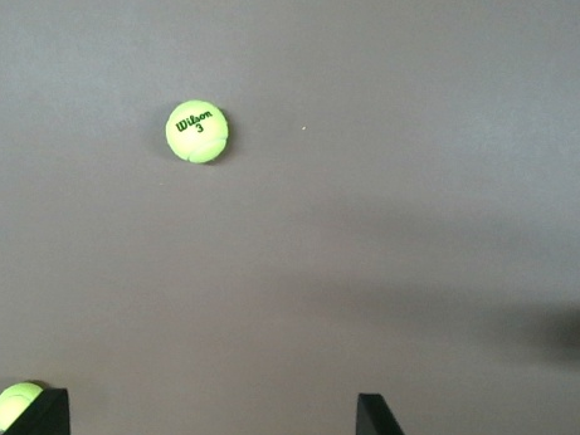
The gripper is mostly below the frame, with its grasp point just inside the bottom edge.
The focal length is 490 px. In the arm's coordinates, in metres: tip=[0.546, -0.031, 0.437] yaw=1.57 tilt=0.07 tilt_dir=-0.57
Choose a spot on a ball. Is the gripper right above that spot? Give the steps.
Ball: at (196, 130)
Spot straight below the gripper: (250, 232)
Gap right in the image ≈ -0.052 m
Gap up in the image ≈ 0.121 m
Image right, in the arm's axes = (cos(yaw), sin(yaw)) = (cos(1.57), sin(1.57)) = (0.001, 1.000)
Image up, in the arm's axes = (-sin(yaw), cos(yaw)) = (-1.000, 0.001)
Move = gap right · image right + gap up · image up = -0.052 · (0.001, 1.000) + 0.121 · (-1.000, 0.001) = (-0.121, -0.052) m
Target = tip + move = (0.546, -0.031) + (-0.121, -0.052) = (0.425, -0.083) m
Length of the move = √((-0.121)² + (-0.052)²) = 0.132 m
Lined up (within 0.02 m)? 0.132 ≥ 0.02, so no
